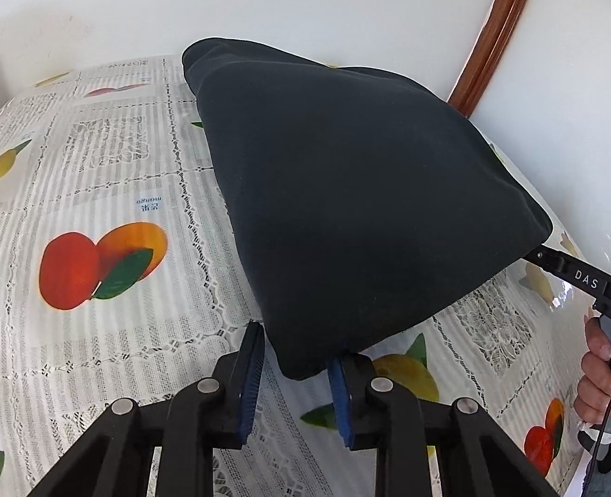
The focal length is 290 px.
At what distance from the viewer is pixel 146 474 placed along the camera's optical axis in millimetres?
51

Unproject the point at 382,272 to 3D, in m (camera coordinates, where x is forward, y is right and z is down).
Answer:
(0.121, 0.034, 0.010)

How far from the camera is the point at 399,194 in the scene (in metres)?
0.144

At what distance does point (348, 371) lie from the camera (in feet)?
0.290

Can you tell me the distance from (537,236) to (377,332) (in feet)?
0.625

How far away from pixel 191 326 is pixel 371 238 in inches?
3.67

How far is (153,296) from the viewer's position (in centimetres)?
12.9

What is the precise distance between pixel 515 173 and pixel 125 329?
638 mm

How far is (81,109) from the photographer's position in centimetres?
20.7

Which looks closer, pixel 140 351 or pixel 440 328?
pixel 140 351

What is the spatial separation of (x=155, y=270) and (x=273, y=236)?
7.1cm

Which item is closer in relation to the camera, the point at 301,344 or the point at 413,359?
the point at 301,344

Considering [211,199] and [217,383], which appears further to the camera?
[211,199]

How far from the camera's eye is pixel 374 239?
12.7 cm

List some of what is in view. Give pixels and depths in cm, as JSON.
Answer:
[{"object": "fruit-print cloth", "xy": [86, 223], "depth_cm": 14.0}, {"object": "folded dark navy garment", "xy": [357, 213], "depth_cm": 13.1}]

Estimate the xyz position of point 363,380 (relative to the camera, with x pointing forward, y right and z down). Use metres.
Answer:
(0.084, 0.019, 0.042)

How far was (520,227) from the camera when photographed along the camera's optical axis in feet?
0.586

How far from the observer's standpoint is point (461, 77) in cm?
60.5
